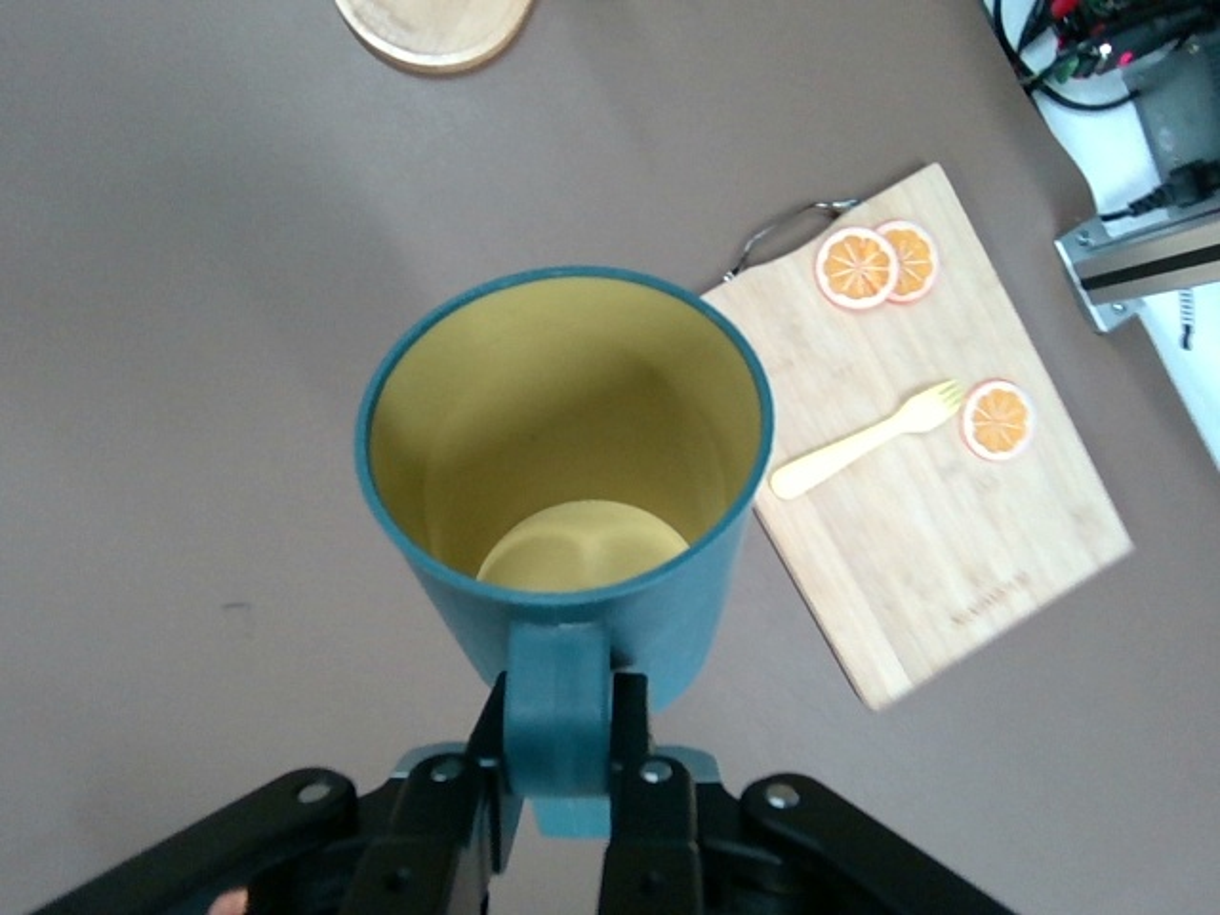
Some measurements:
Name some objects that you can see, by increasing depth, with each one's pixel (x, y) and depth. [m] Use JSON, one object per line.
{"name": "orange slice", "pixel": [854, 267], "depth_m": 0.518}
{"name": "orange slice", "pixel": [917, 254], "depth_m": 0.525}
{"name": "yellow fork", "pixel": [933, 406], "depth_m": 0.531}
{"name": "orange slice", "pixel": [997, 418], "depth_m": 0.542}
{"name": "wooden cutting board", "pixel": [925, 549], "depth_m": 0.546}

